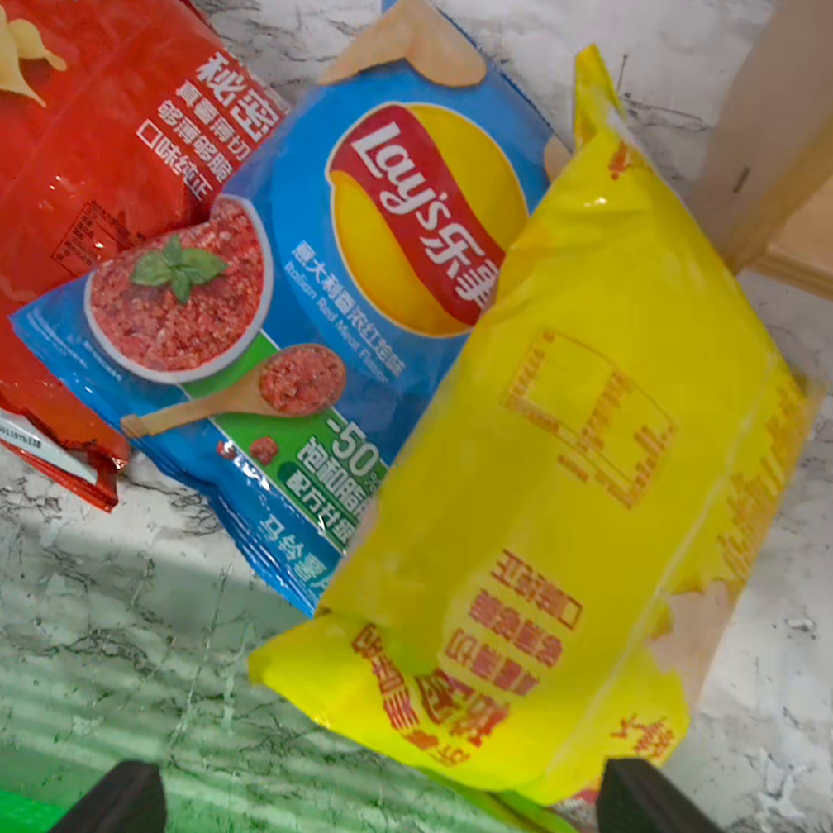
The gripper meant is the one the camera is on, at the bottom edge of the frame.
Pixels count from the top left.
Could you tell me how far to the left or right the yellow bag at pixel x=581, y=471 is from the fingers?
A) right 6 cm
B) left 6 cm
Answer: A
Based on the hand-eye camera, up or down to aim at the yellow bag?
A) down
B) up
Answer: B
